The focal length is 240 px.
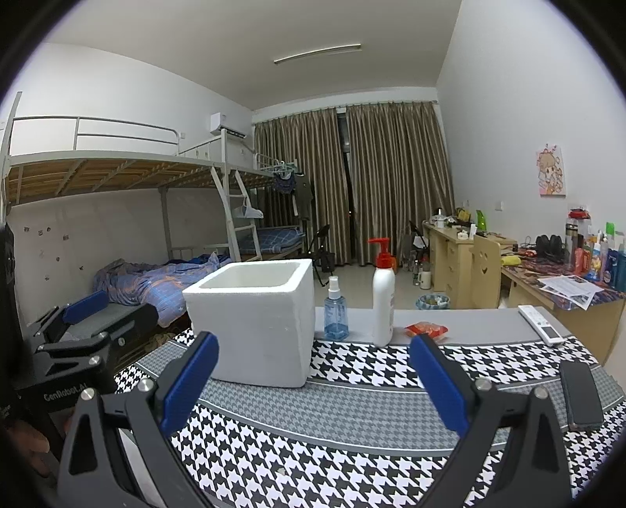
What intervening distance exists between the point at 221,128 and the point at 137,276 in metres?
2.594

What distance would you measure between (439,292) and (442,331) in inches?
95.87

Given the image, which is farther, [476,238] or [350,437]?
[476,238]

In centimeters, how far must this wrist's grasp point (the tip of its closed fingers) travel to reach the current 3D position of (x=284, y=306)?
17.0

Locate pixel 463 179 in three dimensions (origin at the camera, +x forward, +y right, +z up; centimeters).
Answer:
(262.7, 201.6, 117.4)

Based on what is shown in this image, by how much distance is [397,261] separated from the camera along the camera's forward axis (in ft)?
11.679

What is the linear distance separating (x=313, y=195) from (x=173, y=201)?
2243 mm

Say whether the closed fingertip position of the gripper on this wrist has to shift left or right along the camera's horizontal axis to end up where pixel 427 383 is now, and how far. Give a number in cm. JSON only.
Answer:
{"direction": "right", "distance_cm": 4.8}

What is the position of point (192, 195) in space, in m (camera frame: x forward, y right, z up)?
(2.770, -1.590, 0.932)

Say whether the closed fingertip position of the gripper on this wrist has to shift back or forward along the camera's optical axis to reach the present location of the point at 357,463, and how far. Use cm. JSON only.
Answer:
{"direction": "forward", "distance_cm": 6.2}

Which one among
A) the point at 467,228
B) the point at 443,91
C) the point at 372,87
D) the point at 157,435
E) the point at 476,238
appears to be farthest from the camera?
the point at 372,87

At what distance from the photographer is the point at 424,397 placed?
273 mm

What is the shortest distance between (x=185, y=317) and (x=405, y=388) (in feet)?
6.316

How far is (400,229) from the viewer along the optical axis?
360.3 centimetres

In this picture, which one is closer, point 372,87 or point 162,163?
point 162,163

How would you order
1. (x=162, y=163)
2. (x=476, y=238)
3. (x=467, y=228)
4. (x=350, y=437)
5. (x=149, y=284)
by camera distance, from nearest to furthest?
1. (x=350, y=437)
2. (x=476, y=238)
3. (x=149, y=284)
4. (x=162, y=163)
5. (x=467, y=228)

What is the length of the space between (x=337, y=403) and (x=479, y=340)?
308 millimetres

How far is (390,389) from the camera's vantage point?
0.305 m

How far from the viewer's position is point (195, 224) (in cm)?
284.2

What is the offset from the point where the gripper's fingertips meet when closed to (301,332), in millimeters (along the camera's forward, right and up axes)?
(188, -17, -53)

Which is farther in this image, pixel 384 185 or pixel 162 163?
pixel 384 185

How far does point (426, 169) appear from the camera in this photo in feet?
10.687

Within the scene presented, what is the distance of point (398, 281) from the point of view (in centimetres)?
299.6

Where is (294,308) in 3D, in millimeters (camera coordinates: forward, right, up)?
(297, -23, -53)

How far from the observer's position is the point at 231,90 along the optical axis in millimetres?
2932

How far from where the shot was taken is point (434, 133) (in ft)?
9.994

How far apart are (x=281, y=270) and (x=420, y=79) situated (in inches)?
163.01
